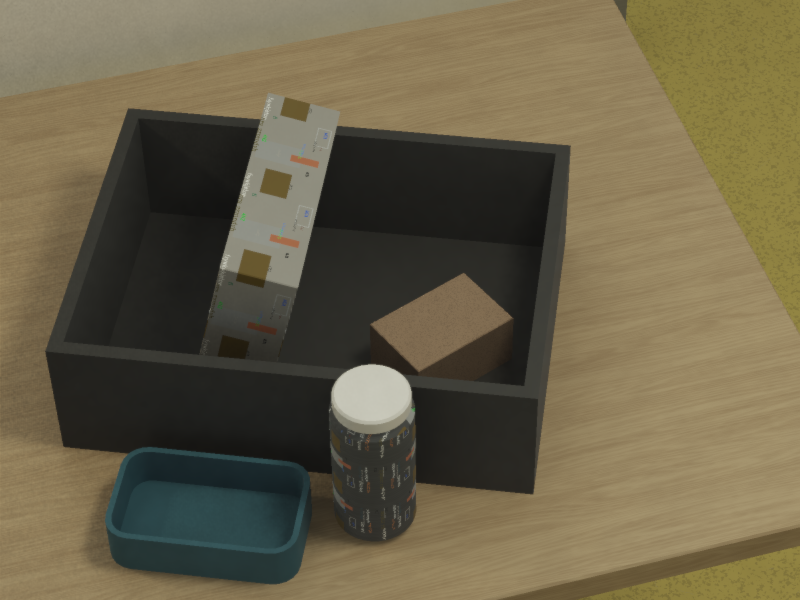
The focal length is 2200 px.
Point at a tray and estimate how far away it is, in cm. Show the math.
Location: (209, 515)
Opposite edges: (109, 504), (309, 526)
Size in the image = √((309 − 109)² + (526 − 504)²) = 201 px
True size ≈ 16.2 cm
Distance from the camera = focal length × true size / size in the image = 2200 × 16.2 / 201 = 177.3 cm
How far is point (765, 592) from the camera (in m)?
2.870
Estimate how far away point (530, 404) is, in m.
1.747
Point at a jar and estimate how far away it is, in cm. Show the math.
Location: (373, 452)
Opposite edges: (331, 454), (415, 451)
Size in the image = √((415 − 331)² + (454 − 451)²) = 84 px
True size ≈ 6.6 cm
Distance from the camera = focal length × true size / size in the image = 2200 × 6.6 / 84 = 172.9 cm
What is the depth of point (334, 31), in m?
2.289
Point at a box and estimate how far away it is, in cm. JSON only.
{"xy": [445, 334], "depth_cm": 187.8}
